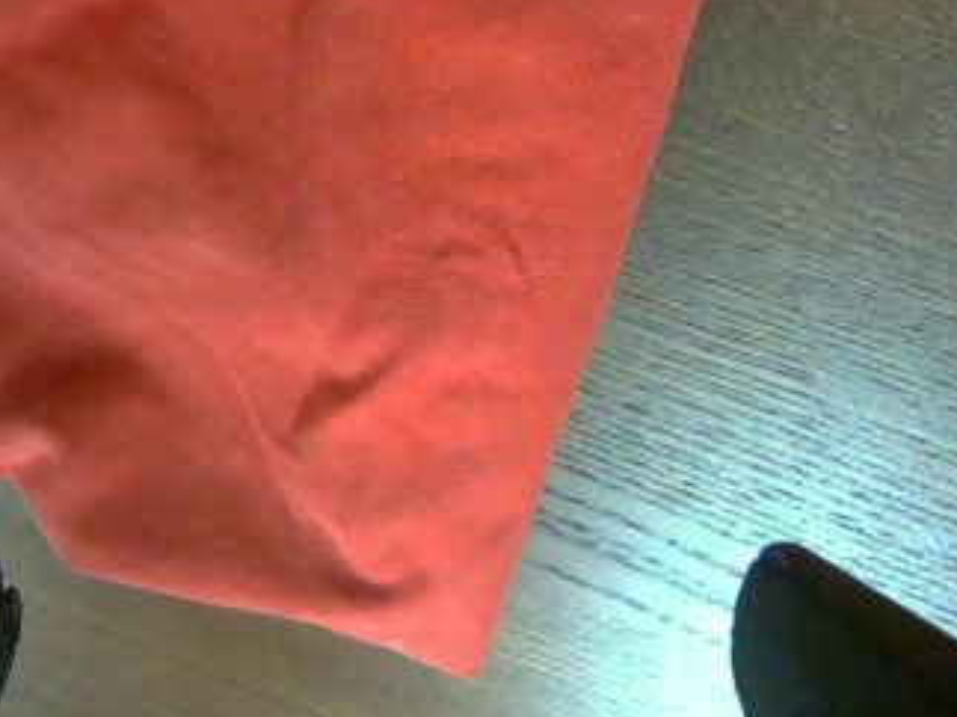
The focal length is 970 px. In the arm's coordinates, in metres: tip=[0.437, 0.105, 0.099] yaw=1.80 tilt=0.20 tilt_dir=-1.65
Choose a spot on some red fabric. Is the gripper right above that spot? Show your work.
Red fabric: at (60, 60)
Where the gripper would land: (456, 283)
Error right in the picture ≈ -0.068 m
Error up in the picture ≈ 0.037 m
Picture right, in the arm's axes = (cos(yaw), sin(yaw)) = (cos(1.80), sin(1.80)) = (-0.227, 0.974)
Picture up, in the arm's axes = (-sin(yaw), cos(yaw)) = (-0.974, -0.227)
Move = error right × picture right + error up × picture up = -0.068 × (-0.227, 0.974) + 0.037 × (-0.974, -0.227) = (-0.021, -0.075) m
Goal = tip + move = (0.437, 0.105) + (-0.021, -0.075) = (0.416, 0.030) m
Length of the move = √((-0.021)² + (-0.075)²) = 0.078 m
Lined up (within 0.02 m)? 0.078 ≥ 0.02, so no
